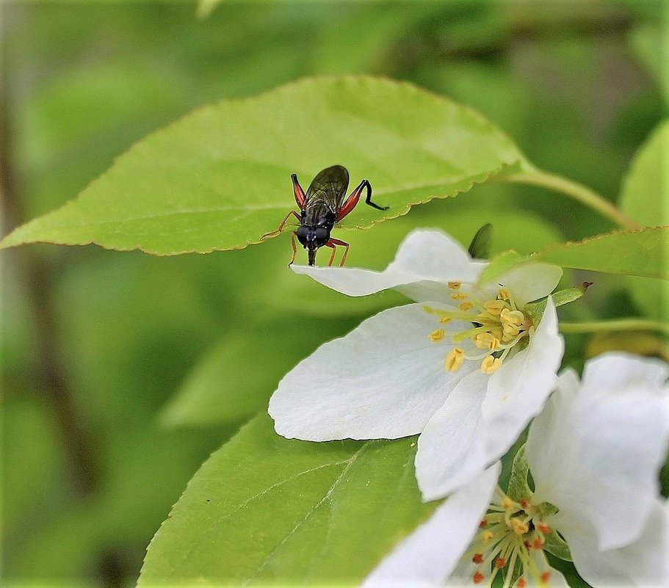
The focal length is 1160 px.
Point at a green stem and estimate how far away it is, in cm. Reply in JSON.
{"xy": [572, 192], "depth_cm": 12.7}
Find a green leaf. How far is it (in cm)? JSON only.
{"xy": [288, 512], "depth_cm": 9.7}
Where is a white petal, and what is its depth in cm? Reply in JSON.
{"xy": [367, 382], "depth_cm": 10.5}
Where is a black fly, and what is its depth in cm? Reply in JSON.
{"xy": [324, 211], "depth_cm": 11.9}
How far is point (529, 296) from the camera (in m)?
0.104
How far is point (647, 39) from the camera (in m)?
0.167
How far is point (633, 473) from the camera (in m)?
0.089
